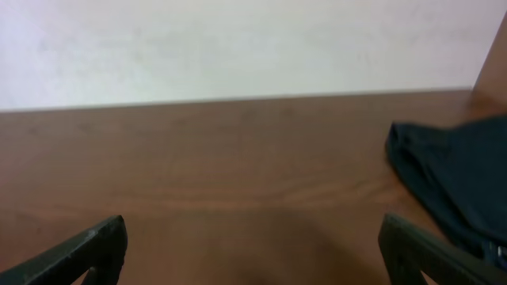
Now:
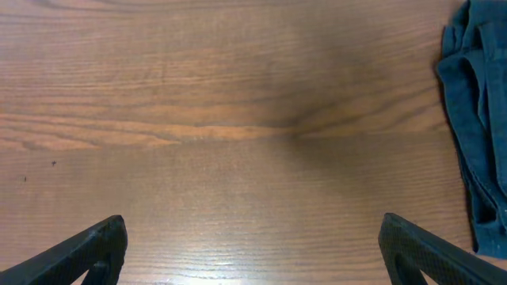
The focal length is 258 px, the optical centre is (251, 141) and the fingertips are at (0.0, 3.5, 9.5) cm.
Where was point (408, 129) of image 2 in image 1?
[377, 202]
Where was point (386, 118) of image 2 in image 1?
[357, 194]
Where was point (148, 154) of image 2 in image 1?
[155, 220]
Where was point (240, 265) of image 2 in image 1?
out of view
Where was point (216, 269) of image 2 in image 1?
out of view
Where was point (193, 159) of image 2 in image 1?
[188, 225]
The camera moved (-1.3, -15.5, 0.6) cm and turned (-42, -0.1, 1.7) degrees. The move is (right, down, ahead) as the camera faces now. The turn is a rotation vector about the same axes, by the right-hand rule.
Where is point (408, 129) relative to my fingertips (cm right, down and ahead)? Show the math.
In image 1: (377, 202)
Lens distortion: small
With the camera's turn undone = (377, 202) rotated by (42, 0.1, -1.7) degrees = (391, -5)
Disparity in y = -5 − 129 = -134 px
Pixels from centre = -5 − 141 = -146 px
Depth = (focal length × move down − pixels from centre × move ahead) ÷ disparity = (258 × (-15.5) − (-146) × 0.6) ÷ (-134) = (-3999 − (-87.6)) ÷ (-134) = -3911.4 ÷ (-134) = 29.2 cm
Right of the camera ≈ 18.0 cm
Down from the camera ≈ -1.4 cm
Offset = (right, down, depth) − fingertips = (18.0, -1.4, 29.2) − (0.0, 3.5, 9.5) = (18.0, -4.9, 19.7) cm
Between the fingers? no
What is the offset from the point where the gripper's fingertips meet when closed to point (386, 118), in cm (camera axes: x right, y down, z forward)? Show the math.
In image 1: (357, 194)
Lens distortion: small
With the camera's turn undone = (357, 194) rotated by (42, 0.1, -1.7) degrees = (371, -14)
Disparity in y = -14 − 118 = -132 px
Pixels from centre = -14 − 141 = -155 px
Depth = (focal length × move down − pixels from centre × move ahead) ÷ disparity = (258 × (-15.5) − (-155) × 0.6) ÷ (-132) = (-3999 − (-93)) ÷ (-132) = -3906 ÷ (-132) = 29.6 cm
Right of the camera ≈ 15.7 cm
Down from the camera ≈ -2.7 cm
Offset = (right, down, depth) − fingertips = (15.7, -2.7, 29.6) − (0.0, 3.5, 9.5) = (15.7, -6.2, 20.1) cm
Between the fingers? no
